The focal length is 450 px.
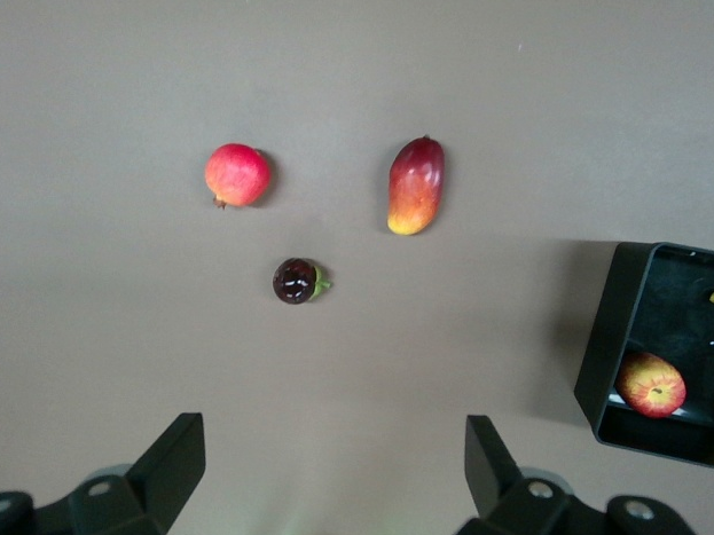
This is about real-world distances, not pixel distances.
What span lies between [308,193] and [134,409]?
44.8 cm

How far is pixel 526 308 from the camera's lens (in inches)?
23.46

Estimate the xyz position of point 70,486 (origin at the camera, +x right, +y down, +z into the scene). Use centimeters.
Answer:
(-48.3, 37.0, 74.6)

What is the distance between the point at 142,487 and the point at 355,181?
51.5 centimetres

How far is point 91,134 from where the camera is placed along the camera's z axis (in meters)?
0.635

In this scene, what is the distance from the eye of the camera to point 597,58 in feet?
1.743

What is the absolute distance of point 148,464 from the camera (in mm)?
117

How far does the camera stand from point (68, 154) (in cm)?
64.5

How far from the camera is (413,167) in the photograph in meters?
0.531

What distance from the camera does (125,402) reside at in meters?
0.705

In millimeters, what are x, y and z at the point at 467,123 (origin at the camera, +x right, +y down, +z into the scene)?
(140, -184, 564)

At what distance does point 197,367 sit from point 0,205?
1.261ft

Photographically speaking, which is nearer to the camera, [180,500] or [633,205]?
[180,500]

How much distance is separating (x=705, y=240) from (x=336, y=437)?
0.566m

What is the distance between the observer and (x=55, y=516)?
0.102 meters

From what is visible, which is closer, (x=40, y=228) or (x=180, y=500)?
(x=180, y=500)

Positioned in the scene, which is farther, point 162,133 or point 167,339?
point 167,339

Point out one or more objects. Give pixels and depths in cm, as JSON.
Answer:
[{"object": "box", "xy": [606, 333], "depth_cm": 53.8}, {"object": "apple", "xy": [650, 385], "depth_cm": 52.7}]
